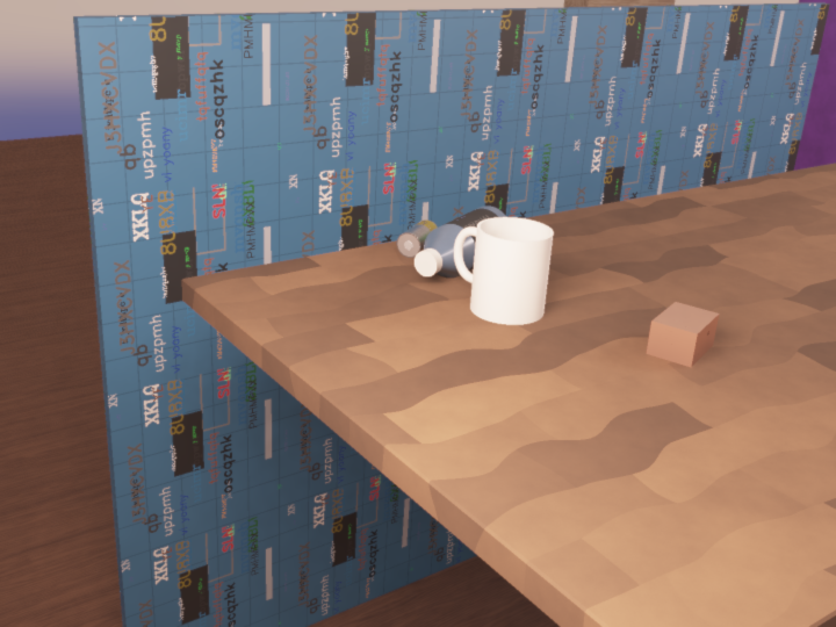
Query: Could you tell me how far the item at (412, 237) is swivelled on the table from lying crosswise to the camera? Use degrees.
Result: Roughly 67 degrees.
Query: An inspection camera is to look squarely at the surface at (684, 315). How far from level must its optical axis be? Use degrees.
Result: Roughly 90 degrees.
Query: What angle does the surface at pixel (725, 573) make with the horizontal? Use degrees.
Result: Roughly 0 degrees.
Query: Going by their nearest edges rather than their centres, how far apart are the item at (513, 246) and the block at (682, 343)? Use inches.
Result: Roughly 5.0 inches.
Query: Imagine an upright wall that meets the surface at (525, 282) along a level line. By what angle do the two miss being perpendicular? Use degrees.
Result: Roughly 90 degrees.
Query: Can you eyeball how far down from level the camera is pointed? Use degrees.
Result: Roughly 23 degrees.
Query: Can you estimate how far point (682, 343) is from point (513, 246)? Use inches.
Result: Roughly 7.7 inches.
